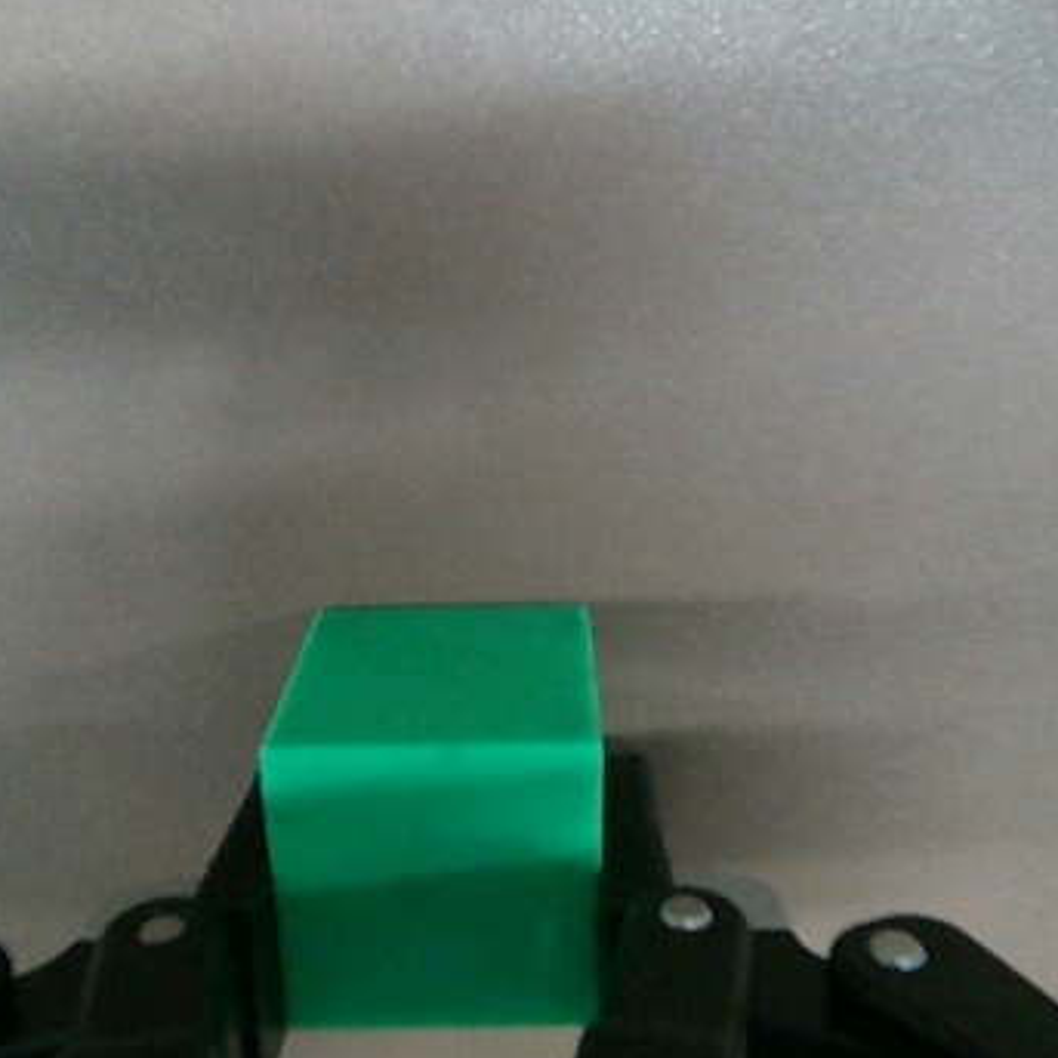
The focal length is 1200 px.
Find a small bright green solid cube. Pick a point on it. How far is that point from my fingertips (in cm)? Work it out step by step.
Where the fingertips would meet: pixel (453, 818), depth ≈ 16.4 cm
Small bright green solid cube: pixel (433, 772), depth ≈ 12.2 cm
Forward = object depth - fingertip depth = 12.2 - 16.4 = -4.2 cm
Right of the fingertips ≈ 0.1 cm
Down from the fingertips ≈ -2.0 cm
Straight-line distance = √(forward² + right² + down²) = √((-4.2)² + 0.1² + (-2.0)²) = 4.7 cm
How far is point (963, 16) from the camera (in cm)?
13.3
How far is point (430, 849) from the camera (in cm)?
12.3
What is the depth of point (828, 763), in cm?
15.5
